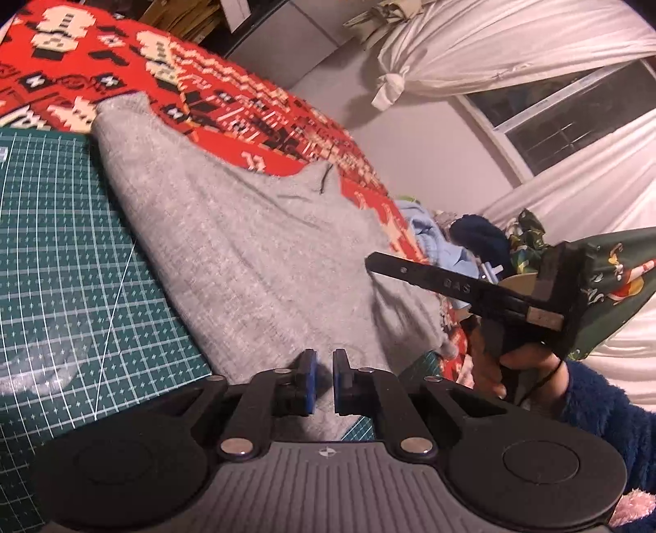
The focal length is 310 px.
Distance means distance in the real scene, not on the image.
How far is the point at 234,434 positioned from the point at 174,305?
0.088m

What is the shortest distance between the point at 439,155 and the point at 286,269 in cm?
140.6

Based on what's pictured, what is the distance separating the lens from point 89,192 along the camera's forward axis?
4.55 inches

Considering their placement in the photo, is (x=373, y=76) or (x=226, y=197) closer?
(x=226, y=197)

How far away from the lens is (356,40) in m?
1.417

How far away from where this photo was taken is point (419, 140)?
1363mm

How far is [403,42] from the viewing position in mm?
1211

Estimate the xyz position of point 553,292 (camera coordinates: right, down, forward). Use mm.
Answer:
(175, 5, 190)

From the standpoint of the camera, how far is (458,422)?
66 mm

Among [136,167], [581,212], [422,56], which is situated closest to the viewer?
[136,167]

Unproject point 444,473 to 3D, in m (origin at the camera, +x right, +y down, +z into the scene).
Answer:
(0.024, 0.038, 0.050)

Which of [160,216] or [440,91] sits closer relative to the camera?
[160,216]

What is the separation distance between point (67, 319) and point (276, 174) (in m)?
0.245

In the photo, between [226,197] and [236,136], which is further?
[236,136]

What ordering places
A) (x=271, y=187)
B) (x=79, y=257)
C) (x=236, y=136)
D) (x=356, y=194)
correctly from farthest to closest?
(x=356, y=194) > (x=236, y=136) > (x=271, y=187) > (x=79, y=257)

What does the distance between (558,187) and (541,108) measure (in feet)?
1.718

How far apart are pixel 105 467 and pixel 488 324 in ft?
0.894

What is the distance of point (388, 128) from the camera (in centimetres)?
143.5

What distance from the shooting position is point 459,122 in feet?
4.082

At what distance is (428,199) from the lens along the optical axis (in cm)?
138.5

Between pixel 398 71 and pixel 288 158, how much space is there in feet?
4.582

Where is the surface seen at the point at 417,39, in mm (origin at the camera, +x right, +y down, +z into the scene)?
(472, -1299, 1165)

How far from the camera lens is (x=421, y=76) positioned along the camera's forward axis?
1196 mm
